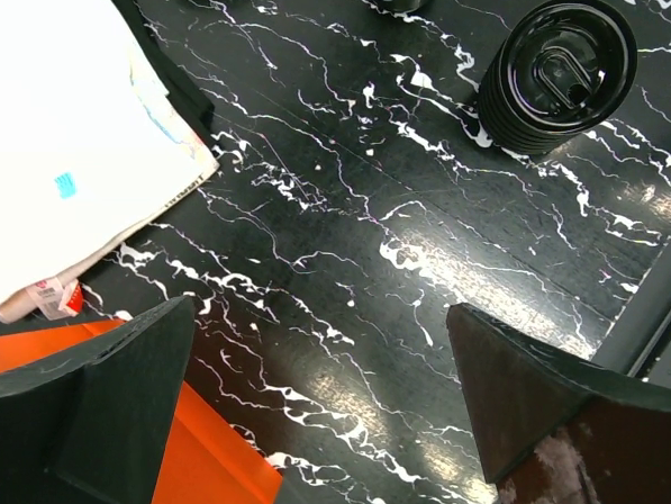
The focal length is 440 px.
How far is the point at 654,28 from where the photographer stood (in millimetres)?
385

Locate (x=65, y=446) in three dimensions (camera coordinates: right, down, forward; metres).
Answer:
(-0.047, 0.034, 0.075)

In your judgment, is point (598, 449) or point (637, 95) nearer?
point (598, 449)

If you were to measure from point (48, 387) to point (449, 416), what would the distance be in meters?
0.362

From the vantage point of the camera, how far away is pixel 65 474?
0.075 meters

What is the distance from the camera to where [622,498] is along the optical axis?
0.067 m

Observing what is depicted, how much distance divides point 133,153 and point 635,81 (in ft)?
1.455

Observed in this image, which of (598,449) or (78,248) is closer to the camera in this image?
(598,449)

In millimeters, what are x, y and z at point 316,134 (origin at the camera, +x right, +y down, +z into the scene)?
(-18, -108, 402)

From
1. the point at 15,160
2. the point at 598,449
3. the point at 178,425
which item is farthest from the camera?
the point at 15,160

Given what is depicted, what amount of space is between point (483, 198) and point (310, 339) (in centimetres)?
19.8

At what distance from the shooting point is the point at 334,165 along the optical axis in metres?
0.400

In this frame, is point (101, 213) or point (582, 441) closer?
point (582, 441)

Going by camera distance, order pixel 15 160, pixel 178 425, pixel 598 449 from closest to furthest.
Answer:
pixel 598 449, pixel 178 425, pixel 15 160

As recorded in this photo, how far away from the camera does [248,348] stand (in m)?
0.396

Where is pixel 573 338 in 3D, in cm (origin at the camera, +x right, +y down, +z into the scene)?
(20.4, 7.4, 37.6)

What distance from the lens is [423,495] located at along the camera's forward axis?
37.7 cm

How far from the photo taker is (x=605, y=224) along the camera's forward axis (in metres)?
0.379

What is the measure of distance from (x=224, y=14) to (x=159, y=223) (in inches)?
8.24

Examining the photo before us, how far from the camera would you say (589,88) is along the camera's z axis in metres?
0.312

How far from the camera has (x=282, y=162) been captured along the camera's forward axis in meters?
0.403

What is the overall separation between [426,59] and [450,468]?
1.193 ft

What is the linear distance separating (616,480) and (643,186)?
0.395 m
